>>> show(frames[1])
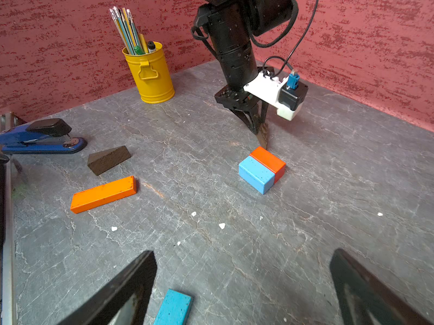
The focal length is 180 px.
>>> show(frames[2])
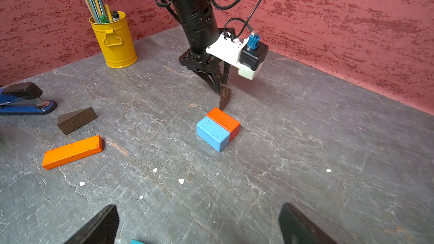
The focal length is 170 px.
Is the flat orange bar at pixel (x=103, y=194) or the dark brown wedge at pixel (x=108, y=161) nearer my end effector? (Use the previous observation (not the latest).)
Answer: The flat orange bar.
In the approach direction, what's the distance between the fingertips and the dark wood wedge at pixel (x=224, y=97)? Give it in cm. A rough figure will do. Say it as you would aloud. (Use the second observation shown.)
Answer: Twenty-eight centimetres.
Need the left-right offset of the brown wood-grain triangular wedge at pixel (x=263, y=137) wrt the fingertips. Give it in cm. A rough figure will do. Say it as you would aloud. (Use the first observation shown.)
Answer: Right: four centimetres.
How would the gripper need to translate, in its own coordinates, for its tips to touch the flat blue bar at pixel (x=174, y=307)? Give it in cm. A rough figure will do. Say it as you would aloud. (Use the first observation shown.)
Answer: Left: seven centimetres, down: thirteen centimetres and forward: five centimetres.
